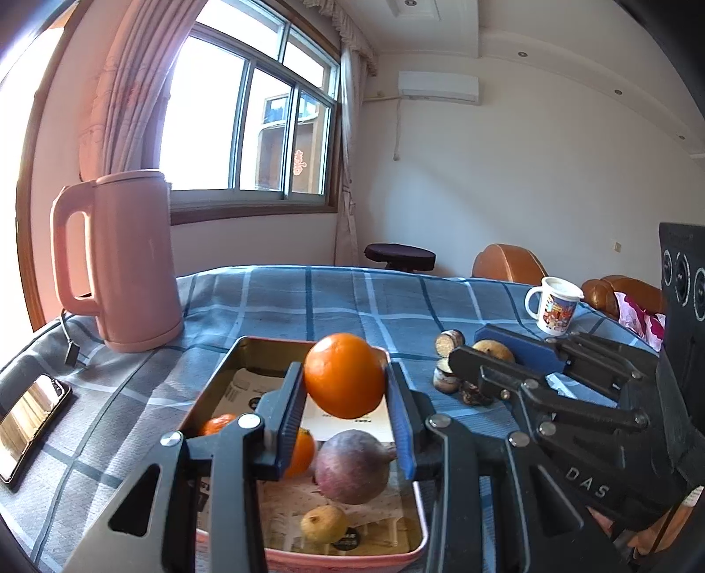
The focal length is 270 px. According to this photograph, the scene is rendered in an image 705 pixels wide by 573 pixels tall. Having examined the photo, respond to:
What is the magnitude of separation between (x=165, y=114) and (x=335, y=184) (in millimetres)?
1728

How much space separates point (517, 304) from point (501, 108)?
99.20 inches

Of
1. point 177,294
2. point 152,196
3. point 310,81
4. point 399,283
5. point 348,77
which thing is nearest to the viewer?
point 152,196

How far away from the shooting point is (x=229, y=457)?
61 mm

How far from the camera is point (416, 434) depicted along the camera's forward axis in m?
0.074

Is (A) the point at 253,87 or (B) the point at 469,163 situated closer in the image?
(A) the point at 253,87

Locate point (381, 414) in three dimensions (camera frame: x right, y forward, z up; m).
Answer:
(0.034, 0.232, -0.104)

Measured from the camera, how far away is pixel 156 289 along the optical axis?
0.294 metres

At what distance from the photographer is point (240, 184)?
53.54 inches

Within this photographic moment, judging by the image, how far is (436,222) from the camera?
239.6 cm

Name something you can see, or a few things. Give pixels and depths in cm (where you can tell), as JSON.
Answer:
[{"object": "small yellow fruit", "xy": [324, 523], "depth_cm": 11.4}, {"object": "purple fruit", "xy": [353, 467], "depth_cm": 13.3}, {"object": "tray", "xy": [399, 558]}]

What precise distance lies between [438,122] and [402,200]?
0.906 meters

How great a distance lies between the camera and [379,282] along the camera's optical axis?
0.470 meters

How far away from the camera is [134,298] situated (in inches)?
10.48

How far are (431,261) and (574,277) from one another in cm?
159.5

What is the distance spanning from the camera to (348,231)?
2454 mm

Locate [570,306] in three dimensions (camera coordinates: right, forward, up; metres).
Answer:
(0.438, 0.387, -0.010)

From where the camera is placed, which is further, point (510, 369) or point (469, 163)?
point (469, 163)
